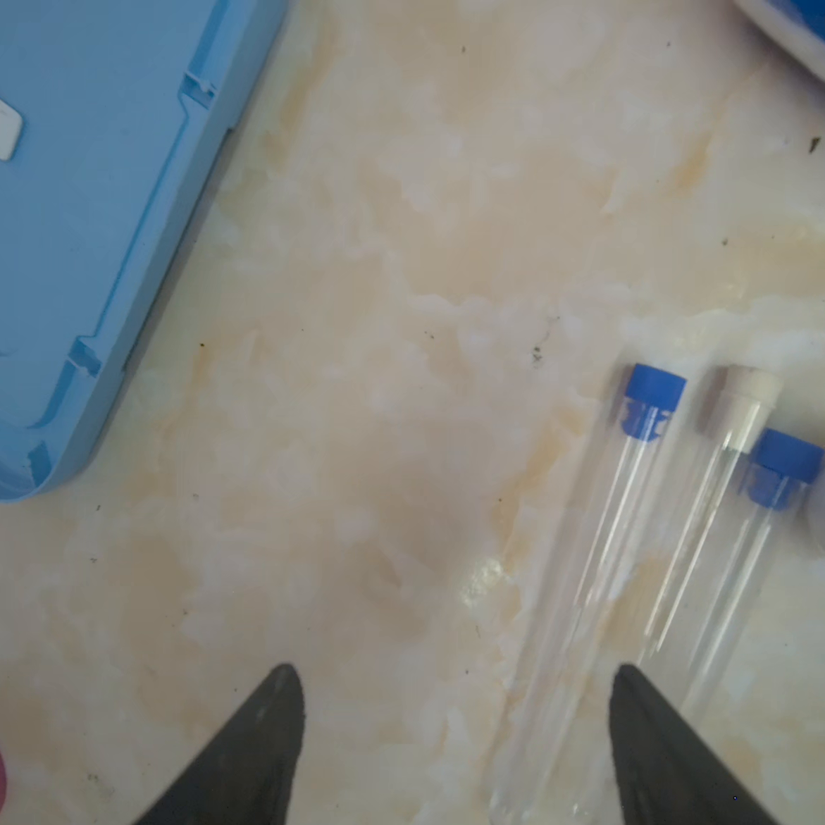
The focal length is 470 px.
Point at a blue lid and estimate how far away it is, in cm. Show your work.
Position in the image: (786, 459)
Opposite edges: (768, 507), (795, 438)
Apparent size = √((795 - 768)² + (507 - 438)²) = 74 px
Physical size ≈ 2.0 cm
Depth = focal length · physical size / apparent size = 470 · 2.0 / 74 = 12.7 cm
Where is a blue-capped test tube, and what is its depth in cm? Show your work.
Position in the image: (593, 553)
Opposite edges: (542, 589), (609, 613)
Apparent size = √((609 - 542)² + (613 - 589)²) = 71 px
Physical size ≈ 2.3 cm
Depth = focal length · physical size / apparent size = 470 · 2.3 / 71 = 15.2 cm
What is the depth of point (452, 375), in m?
0.165
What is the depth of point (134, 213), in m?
0.179
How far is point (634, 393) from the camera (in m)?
0.144
